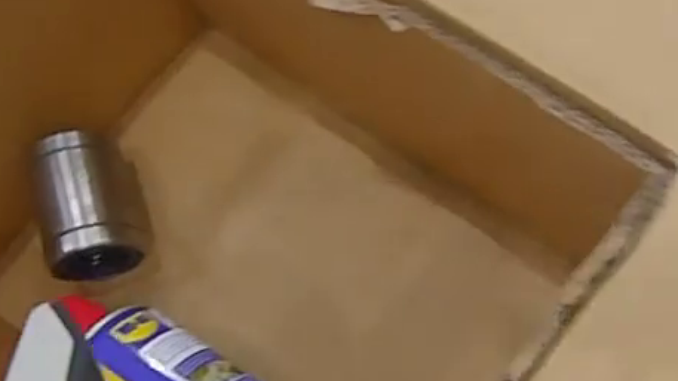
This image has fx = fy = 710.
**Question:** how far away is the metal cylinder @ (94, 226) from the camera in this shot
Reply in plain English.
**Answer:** Close to 37.2 centimeters.

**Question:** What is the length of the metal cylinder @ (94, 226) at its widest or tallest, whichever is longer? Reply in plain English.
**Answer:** I make the metal cylinder @ (94, 226) about 8.3 centimeters.

